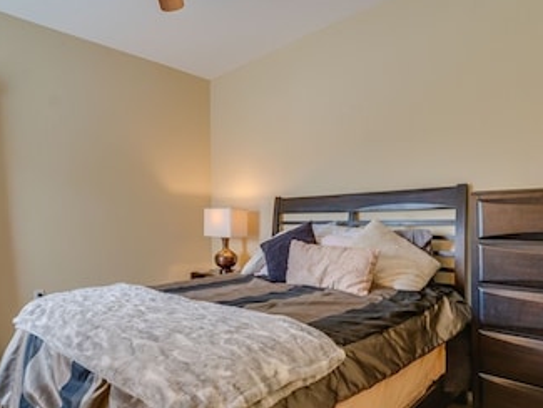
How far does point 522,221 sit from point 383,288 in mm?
775

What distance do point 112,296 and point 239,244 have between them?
86.3 inches

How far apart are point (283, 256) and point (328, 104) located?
4.48 feet

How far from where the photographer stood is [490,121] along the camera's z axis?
244 cm

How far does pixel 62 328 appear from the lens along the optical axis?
1.42 m

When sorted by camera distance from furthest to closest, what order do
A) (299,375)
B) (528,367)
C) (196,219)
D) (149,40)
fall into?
(196,219), (149,40), (528,367), (299,375)

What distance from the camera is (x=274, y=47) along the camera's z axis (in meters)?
3.62

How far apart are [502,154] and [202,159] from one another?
2.78 meters

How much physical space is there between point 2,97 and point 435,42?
3.12 meters

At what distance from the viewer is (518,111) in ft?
7.68

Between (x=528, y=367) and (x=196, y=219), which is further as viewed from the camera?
(x=196, y=219)

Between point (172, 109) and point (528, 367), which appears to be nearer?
point (528, 367)

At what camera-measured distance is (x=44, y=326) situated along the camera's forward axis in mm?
1526

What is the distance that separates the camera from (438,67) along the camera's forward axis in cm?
267

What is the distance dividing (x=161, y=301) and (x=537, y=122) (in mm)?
2253

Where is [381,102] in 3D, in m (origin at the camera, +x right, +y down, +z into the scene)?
(0.79, -0.73, 2.92)

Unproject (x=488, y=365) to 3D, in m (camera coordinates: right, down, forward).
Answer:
(1.05, 0.80, 1.89)

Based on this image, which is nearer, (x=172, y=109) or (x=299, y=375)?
(x=299, y=375)

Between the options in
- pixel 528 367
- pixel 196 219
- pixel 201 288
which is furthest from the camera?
pixel 196 219

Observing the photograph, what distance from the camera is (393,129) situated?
285 cm

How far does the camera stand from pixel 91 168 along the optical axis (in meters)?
3.26

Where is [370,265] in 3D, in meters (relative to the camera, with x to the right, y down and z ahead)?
(0.55, 0.36, 2.23)

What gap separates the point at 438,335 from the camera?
6.10 feet
